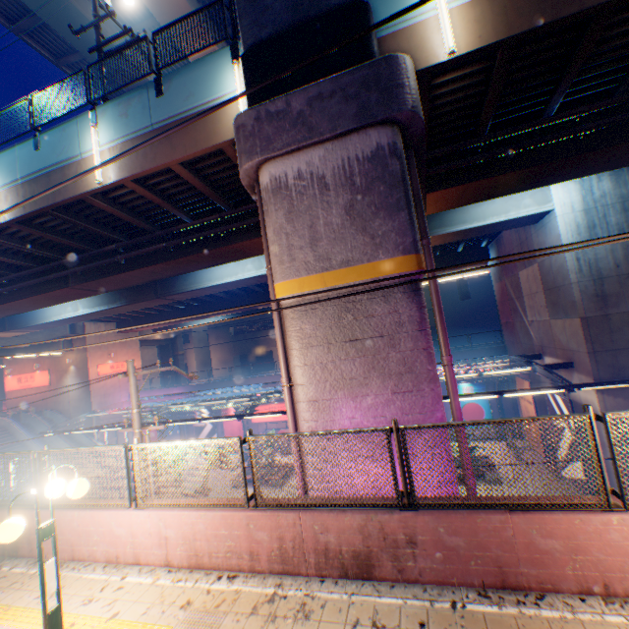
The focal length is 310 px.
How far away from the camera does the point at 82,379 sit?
103ft

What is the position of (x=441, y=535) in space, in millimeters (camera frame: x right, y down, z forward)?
(1799, 3119, 4445)

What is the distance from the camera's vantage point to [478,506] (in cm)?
430

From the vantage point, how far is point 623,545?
152 inches

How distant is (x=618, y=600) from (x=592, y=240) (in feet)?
14.3

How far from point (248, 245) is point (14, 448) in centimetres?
2990

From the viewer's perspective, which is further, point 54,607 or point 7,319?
point 7,319

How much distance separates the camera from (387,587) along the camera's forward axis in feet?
14.9

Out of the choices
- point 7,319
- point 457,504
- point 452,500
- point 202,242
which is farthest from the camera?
point 7,319

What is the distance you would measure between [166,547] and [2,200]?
500 inches

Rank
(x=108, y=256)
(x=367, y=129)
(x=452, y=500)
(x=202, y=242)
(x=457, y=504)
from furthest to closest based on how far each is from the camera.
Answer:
(x=108, y=256)
(x=202, y=242)
(x=367, y=129)
(x=452, y=500)
(x=457, y=504)

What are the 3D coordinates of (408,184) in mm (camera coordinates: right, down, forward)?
(1941, -2693, 6504)

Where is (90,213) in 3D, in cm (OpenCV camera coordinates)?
(-819, -369, 1152)

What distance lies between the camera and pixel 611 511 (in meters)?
3.96

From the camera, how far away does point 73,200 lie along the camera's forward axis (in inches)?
399

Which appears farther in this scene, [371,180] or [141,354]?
[141,354]

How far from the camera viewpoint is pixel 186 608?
4734 mm

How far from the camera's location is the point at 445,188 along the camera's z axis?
33.0 feet

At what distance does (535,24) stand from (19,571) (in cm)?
1527

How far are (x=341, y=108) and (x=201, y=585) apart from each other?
928 centimetres

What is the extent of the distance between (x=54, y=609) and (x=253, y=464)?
3.20 m

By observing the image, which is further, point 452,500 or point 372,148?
point 372,148

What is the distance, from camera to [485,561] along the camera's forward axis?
4277 millimetres
